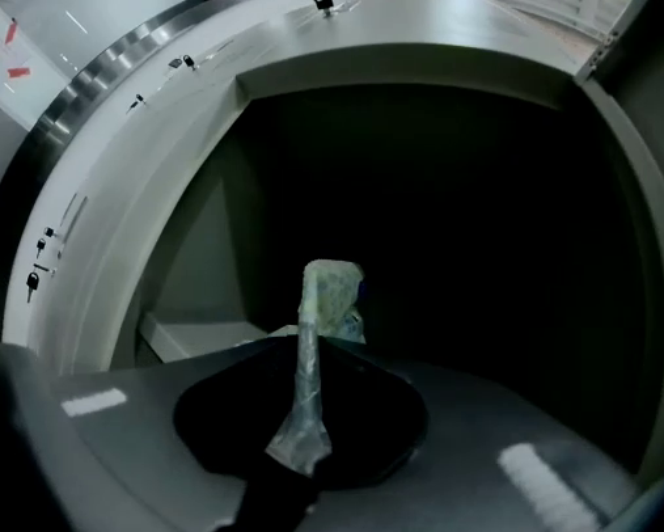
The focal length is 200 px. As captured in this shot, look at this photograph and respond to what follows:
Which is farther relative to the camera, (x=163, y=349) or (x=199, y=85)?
(x=199, y=85)

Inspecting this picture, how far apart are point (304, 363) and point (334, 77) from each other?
0.18 metres

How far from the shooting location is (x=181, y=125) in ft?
0.35

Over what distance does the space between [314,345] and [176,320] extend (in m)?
0.13

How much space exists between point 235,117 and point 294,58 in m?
0.07

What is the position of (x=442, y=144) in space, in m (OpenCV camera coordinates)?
(0.090, -0.092, 0.131)

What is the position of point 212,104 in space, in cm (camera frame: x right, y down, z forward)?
(-9.1, -12.5, 10.7)

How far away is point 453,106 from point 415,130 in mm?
34

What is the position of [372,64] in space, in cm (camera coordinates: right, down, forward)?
(3.0, -12.6, 8.9)

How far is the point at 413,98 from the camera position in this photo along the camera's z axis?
0.10 meters

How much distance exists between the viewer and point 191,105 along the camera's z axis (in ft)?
0.39

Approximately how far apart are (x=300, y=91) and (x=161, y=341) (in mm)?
212

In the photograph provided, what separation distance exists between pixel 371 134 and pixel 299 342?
0.16 metres

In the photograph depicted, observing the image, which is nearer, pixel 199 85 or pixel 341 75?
pixel 341 75

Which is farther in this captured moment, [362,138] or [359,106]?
[362,138]

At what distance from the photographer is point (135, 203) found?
0.287ft

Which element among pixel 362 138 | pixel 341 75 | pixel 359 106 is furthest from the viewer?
pixel 362 138

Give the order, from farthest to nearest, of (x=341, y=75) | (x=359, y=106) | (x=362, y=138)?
(x=362, y=138) > (x=359, y=106) > (x=341, y=75)

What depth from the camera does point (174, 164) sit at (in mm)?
100

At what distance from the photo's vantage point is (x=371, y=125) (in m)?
0.13

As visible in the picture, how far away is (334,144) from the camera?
16.8 centimetres

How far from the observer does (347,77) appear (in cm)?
10.0

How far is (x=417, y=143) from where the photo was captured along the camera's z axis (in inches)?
5.44
